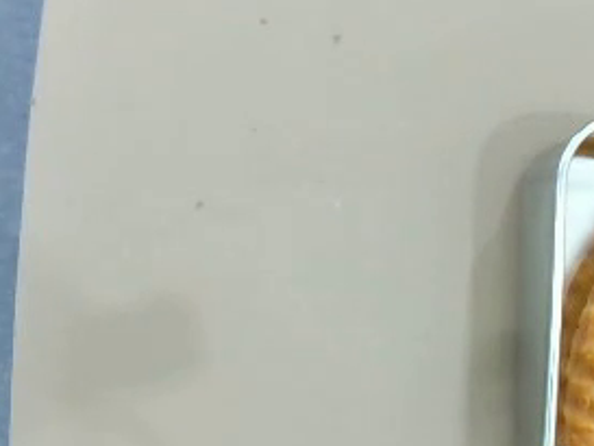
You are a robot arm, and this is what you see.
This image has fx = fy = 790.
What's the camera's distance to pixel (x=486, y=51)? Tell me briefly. Pixel (x=486, y=51) sits 361 mm from the camera.
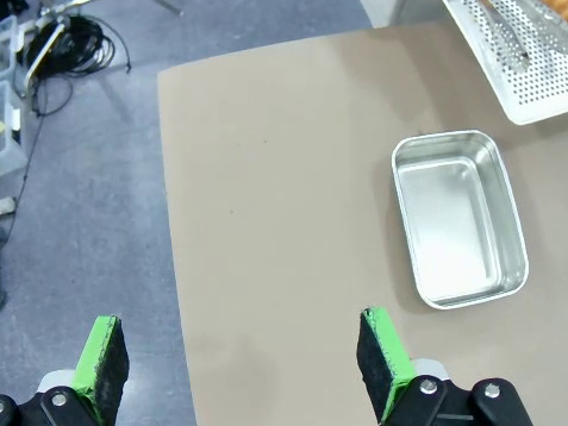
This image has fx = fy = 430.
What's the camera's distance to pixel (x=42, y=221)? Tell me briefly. Pixel (x=42, y=221) sits 1491 mm from the camera.
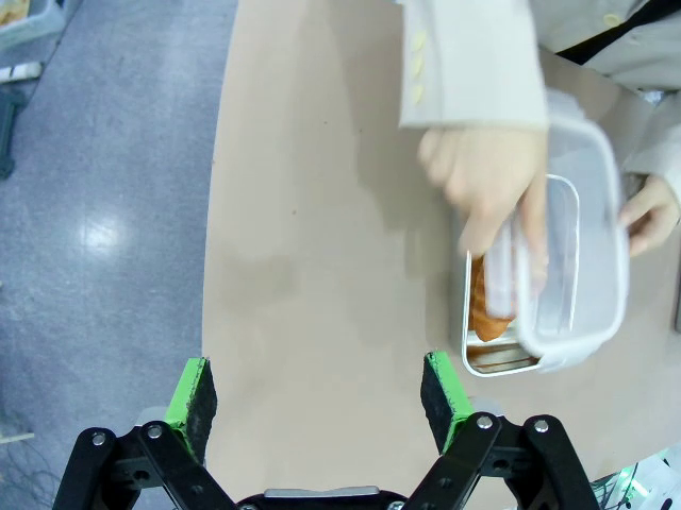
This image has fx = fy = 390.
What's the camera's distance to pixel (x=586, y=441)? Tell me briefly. Pixel (x=586, y=441) sits 437 mm from the camera.
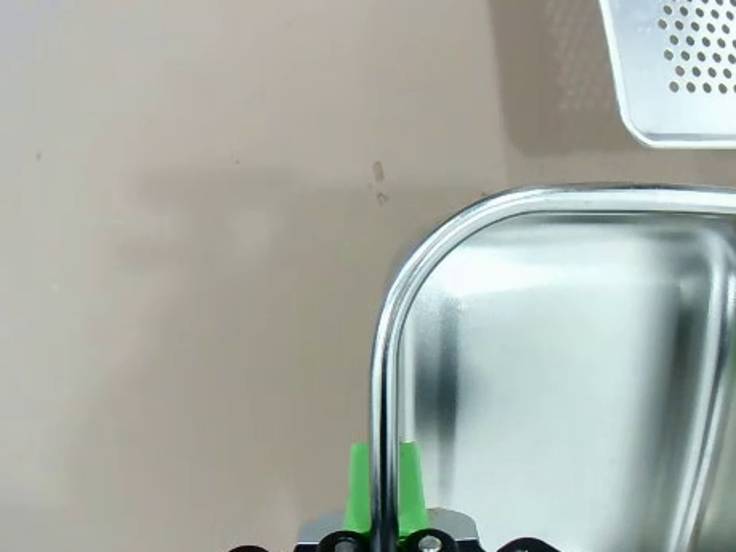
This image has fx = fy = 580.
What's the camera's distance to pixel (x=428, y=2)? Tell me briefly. Pixel (x=428, y=2) sits 289 mm from the camera.
